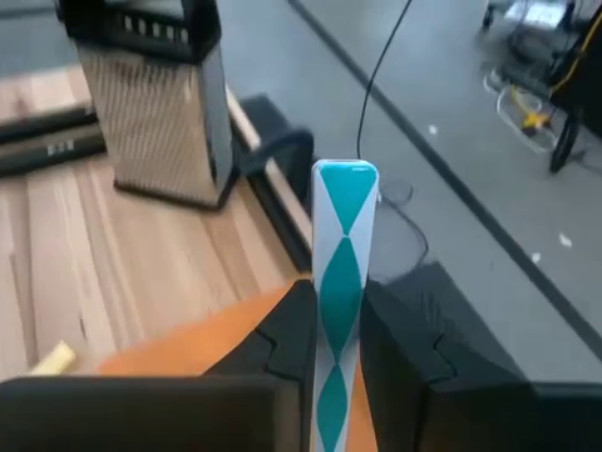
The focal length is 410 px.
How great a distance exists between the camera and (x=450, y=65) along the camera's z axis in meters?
2.209

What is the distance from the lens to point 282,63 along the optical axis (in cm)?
209.6

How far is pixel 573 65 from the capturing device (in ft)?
6.169

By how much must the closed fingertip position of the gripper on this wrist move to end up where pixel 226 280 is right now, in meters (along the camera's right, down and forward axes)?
(-0.086, 0.035, 0.298)

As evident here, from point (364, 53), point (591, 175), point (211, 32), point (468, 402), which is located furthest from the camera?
point (364, 53)

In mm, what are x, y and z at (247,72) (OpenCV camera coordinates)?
(-265, -765, 2029)

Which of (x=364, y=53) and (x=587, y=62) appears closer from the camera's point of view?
(x=587, y=62)

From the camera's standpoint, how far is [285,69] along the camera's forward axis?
2.061m

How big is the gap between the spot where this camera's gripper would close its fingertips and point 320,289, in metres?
0.015

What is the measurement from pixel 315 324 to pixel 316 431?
42 millimetres

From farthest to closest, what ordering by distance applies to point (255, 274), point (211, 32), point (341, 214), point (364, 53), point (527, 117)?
point (364, 53), point (527, 117), point (255, 274), point (211, 32), point (341, 214)

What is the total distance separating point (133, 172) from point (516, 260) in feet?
4.749

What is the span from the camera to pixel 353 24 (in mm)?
2384

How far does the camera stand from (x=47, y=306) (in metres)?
0.374

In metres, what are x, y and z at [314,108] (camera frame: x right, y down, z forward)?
(0.062, -0.546, 1.898)

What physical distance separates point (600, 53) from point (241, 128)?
6.480ft

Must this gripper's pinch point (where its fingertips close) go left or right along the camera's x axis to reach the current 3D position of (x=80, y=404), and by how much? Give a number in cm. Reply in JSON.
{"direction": "left", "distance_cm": 3.0}

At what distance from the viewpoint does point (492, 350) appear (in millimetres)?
564

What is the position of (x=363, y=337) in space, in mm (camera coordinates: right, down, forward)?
(15, 27, 97)

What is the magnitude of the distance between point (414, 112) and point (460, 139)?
258 mm

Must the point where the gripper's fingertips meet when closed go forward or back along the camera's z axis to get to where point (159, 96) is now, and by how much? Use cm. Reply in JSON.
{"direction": "forward", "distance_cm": 24.3}

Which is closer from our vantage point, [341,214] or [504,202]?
[341,214]

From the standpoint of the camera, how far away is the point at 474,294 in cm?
139.1

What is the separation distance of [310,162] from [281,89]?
1.559m

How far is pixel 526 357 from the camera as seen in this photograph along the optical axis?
127.4 centimetres

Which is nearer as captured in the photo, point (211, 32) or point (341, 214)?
point (341, 214)

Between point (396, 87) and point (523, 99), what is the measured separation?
0.652 metres
